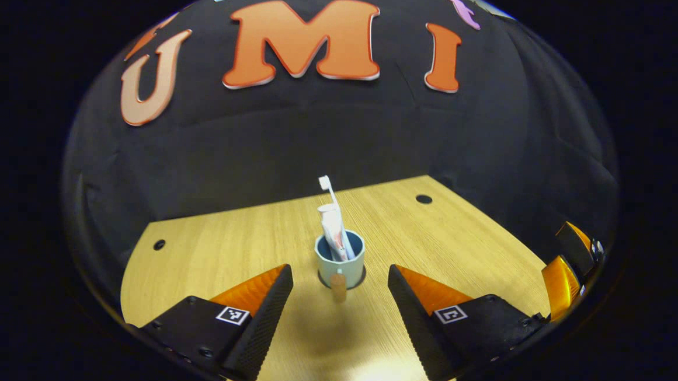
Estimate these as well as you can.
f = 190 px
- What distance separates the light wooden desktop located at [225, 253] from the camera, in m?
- 0.375 meters
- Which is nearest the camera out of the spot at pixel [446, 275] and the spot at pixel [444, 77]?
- The spot at pixel [446, 275]
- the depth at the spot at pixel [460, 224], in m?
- 0.442 meters
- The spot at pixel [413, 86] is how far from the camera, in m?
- 0.391 meters
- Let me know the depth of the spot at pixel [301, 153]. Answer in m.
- 0.448 meters
